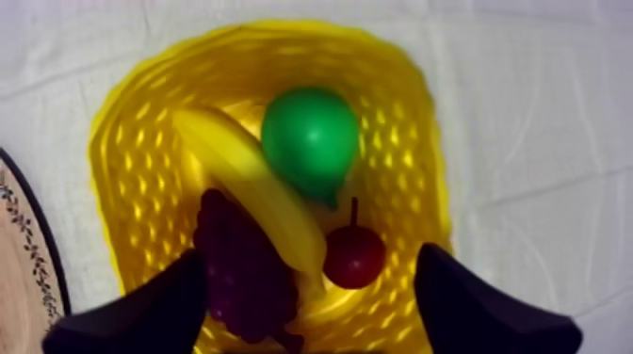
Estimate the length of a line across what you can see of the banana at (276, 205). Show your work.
Actual size ≈ 13.4 cm
Edge pixels: (192, 108), (323, 260)
Size in the image = √((323 − 192)² + (260 − 108)²) = 201 px
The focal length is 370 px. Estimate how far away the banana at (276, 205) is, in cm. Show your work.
Depth = focal length × actual size ÷ size in the image = 370 × 13.4 ÷ 201 = 24.7 cm
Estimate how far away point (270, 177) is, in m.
0.237
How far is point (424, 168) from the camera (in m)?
0.202
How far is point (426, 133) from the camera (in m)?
0.190
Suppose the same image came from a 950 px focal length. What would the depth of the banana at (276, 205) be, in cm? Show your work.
Depth = focal length × actual size ÷ size in the image = 950 × 13.4 ÷ 201 = 63.3 cm
